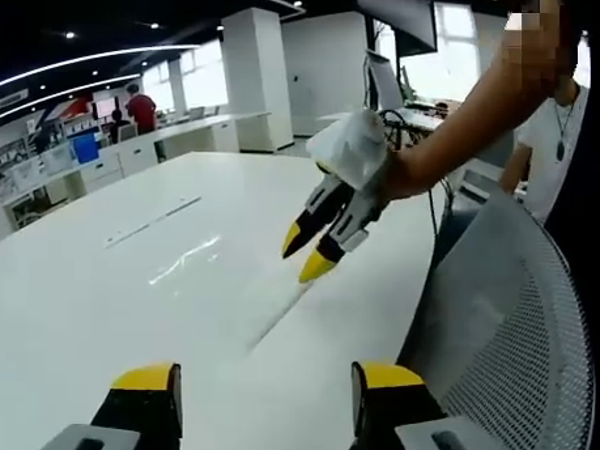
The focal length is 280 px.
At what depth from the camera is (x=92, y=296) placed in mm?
354

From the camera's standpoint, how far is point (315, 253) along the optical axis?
13.29 inches

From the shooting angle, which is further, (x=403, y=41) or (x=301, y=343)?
(x=403, y=41)

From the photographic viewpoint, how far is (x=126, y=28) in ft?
10.369

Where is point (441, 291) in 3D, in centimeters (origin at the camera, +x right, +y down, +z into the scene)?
(19.9, 8.8, 34.2)

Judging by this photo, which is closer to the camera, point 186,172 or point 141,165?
point 186,172

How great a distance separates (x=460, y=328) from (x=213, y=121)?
135.08 inches

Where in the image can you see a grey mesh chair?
(505, 315)

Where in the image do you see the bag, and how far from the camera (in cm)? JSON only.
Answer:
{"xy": [188, 263], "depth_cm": 44.0}

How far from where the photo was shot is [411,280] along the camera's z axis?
371 millimetres

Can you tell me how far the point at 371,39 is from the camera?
866mm

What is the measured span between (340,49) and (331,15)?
70.9cm

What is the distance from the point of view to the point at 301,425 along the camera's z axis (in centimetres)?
20.0

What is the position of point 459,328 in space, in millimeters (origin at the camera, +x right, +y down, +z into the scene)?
(184, 112, 259)

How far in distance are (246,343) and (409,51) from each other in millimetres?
1944

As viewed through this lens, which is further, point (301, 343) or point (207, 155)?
point (207, 155)

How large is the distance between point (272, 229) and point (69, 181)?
268.1cm

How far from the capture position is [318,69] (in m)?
4.529

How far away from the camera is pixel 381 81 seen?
2.884ft
